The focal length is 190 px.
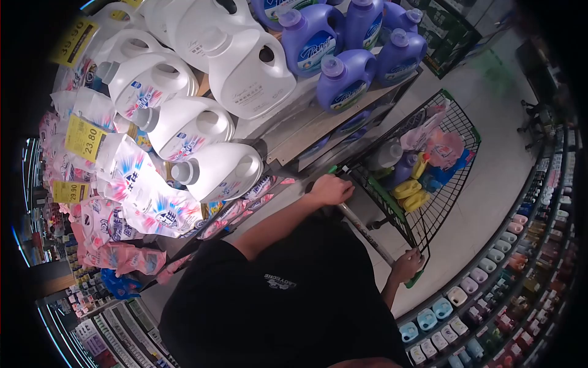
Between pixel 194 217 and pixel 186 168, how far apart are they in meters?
0.27

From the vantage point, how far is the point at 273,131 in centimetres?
68.2

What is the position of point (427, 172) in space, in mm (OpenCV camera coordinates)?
(666, -119, 810)

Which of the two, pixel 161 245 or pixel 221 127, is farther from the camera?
pixel 161 245

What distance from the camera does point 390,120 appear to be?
1302 millimetres

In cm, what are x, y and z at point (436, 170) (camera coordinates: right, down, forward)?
(70.6, -12.6, 78.1)

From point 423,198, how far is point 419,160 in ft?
0.64

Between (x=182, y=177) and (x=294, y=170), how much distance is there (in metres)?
0.70

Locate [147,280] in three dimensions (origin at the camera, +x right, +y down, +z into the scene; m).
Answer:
(-1.001, 0.561, 0.838)

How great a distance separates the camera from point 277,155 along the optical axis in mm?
679

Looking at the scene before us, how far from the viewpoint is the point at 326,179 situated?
0.55 m

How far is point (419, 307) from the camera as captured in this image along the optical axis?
4.427 ft

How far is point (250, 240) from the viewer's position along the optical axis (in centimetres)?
41.0

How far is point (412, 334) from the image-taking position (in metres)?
1.12

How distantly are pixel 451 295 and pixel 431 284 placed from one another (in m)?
0.27

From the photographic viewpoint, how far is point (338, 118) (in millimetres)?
646

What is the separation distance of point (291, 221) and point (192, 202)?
339mm

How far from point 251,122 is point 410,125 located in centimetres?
75.6

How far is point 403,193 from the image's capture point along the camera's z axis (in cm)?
85.7
